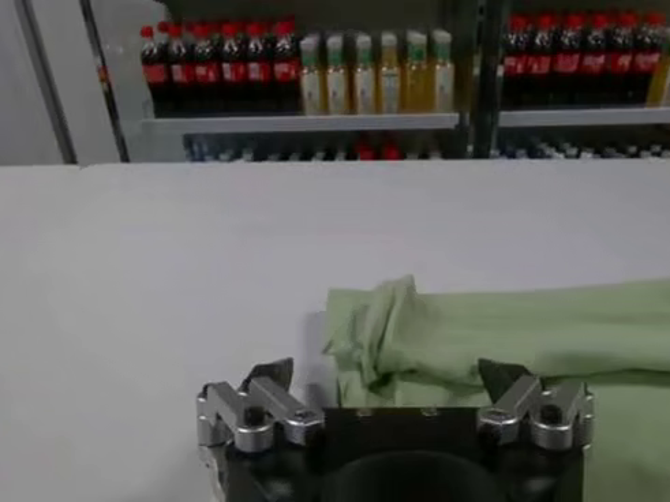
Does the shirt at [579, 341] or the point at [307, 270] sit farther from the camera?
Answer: The point at [307, 270].
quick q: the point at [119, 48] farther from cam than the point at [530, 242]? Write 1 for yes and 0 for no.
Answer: 1
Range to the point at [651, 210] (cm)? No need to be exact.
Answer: 43 centimeters.
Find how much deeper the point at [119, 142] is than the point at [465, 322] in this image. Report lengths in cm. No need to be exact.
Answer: 97 centimeters.
